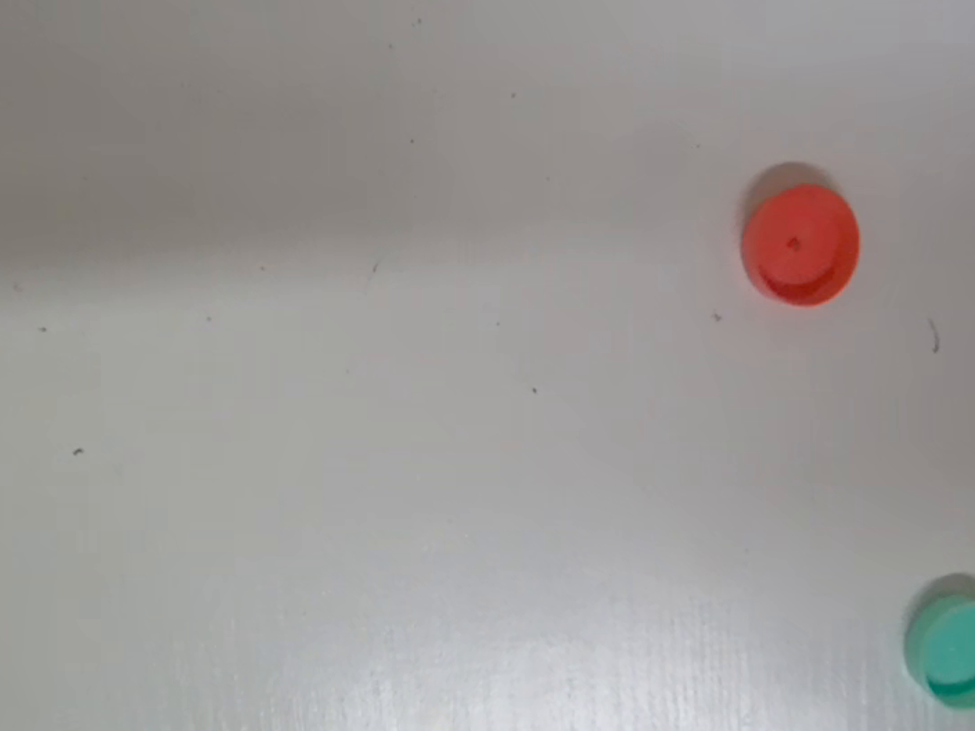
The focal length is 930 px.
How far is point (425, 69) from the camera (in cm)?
20.4
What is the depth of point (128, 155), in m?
0.198
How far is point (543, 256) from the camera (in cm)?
21.2
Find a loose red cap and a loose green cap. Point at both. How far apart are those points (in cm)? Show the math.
Loose red cap: pixel (801, 245), depth ≈ 21.9 cm
Loose green cap: pixel (961, 648), depth ≈ 23.7 cm
Gap in the image plane ≈ 10.5 cm
Depth gap = 23.7 − 21.9 = 1.8 cm
Distance = √(gap in the image plane² + depth gap²) = √(10.5² + 1.8²) = 10.7 cm
